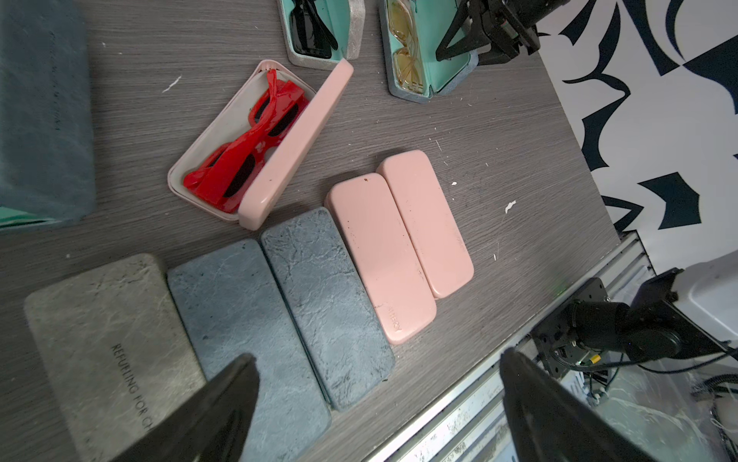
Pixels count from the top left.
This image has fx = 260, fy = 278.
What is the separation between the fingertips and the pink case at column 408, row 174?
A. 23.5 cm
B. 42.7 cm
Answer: A.
